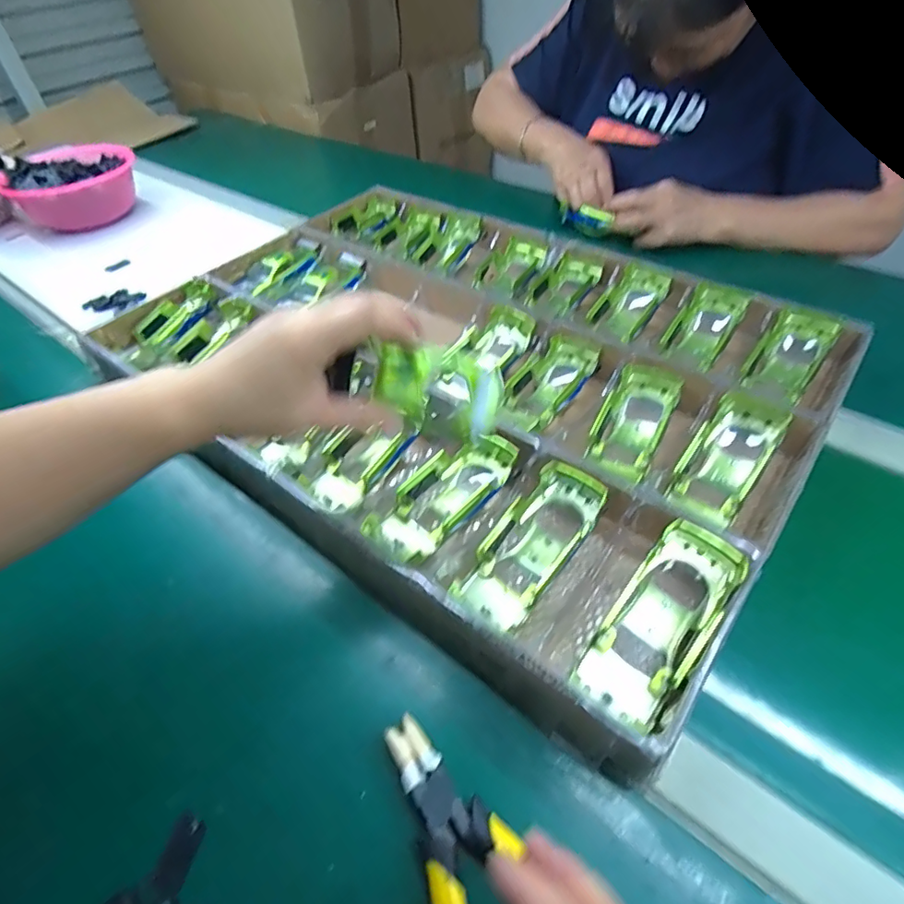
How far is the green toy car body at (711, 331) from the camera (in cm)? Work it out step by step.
Endpoints: (730, 287), (682, 359)
Real size ≈ 8.7 cm
Size in the image = √((730 − 682)² + (359 − 287)²) = 87 px
Focal length ≈ 520 px
Depth = focal length × real size ÷ size in the image = 520 × 8.7 ÷ 87 = 52.0 cm
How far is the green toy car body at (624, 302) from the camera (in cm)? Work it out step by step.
Endpoints: (654, 270), (605, 332)
Real size ≈ 8.4 cm
Size in the image = √((654 − 605)² + (332 − 270)²) = 79 px
Depth = focal length × real size ÷ size in the image = 520 × 8.4 ÷ 79 = 55.3 cm
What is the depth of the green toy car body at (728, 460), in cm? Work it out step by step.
Endpoints: (761, 400), (692, 509)
Real size ≈ 10.3 cm
Size in the image = √((761 − 692)² + (509 − 400)²) = 129 px
Depth = focal length × real size ÷ size in the image = 520 × 10.3 ÷ 129 = 41.5 cm
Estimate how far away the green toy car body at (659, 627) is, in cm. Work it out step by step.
Endpoints: (713, 533), (607, 716)
Real size ≈ 13.3 cm
Size in the image = √((713 − 607)² + (716 − 533)²) = 211 px
Depth = focal length × real size ÷ size in the image = 520 × 13.3 ÷ 211 = 32.8 cm
